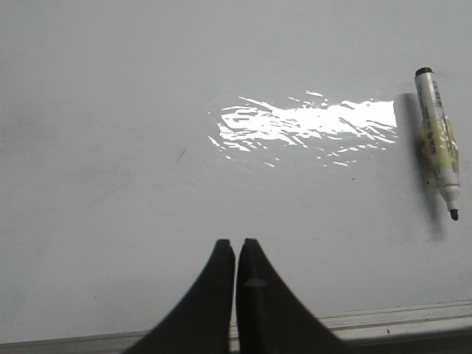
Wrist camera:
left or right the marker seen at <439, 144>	right
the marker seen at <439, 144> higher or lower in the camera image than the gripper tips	higher
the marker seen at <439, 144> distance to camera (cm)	28
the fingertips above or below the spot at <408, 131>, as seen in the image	below
